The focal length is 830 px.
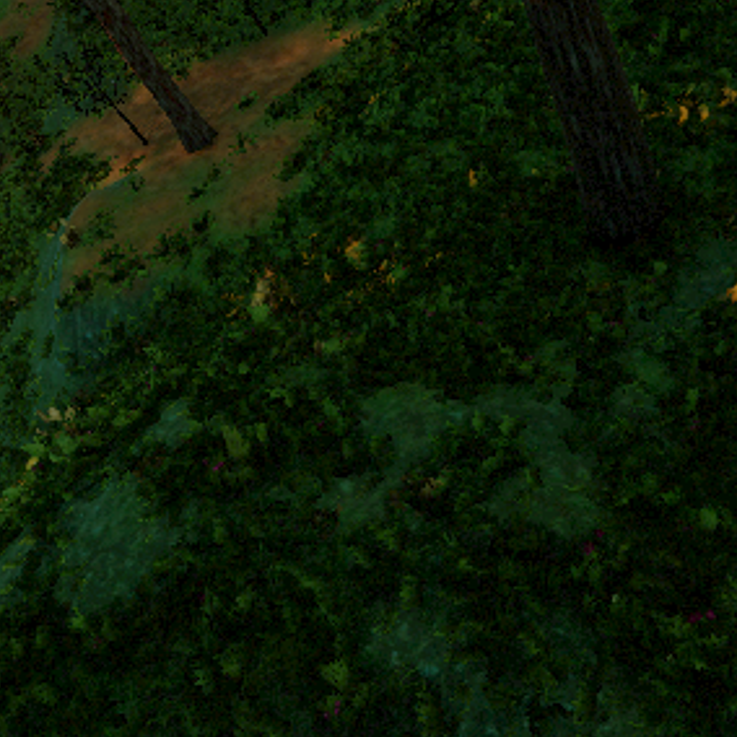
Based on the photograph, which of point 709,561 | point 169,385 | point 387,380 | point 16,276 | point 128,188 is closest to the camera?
point 709,561

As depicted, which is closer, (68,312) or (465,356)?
(465,356)

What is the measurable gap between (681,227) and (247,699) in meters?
7.64

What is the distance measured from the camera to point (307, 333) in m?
11.2

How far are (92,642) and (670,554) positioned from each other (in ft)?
15.2

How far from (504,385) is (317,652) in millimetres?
3563

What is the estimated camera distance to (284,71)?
2021 centimetres

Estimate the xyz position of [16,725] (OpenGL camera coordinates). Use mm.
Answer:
(-2849, -2788, -7141)

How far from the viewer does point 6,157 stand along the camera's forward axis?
28.2 metres

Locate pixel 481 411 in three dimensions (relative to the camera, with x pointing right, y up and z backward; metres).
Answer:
(1.11, -0.35, -8.47)

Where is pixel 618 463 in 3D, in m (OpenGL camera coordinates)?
(2.16, -0.75, -7.52)

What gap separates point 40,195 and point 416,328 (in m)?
17.9

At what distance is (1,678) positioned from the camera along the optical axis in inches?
293

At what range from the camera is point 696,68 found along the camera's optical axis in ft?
38.9

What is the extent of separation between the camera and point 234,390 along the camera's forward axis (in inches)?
395

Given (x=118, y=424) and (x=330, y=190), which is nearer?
(x=118, y=424)

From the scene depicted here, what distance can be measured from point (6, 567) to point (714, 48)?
1145 centimetres

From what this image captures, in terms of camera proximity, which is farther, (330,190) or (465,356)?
(330,190)

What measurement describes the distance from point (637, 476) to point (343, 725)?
10.5ft

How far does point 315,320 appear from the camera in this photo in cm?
1213

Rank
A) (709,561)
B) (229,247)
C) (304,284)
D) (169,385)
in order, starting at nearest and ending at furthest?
(709,561) < (169,385) < (304,284) < (229,247)

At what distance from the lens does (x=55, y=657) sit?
7.48m

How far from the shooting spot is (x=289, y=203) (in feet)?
53.7
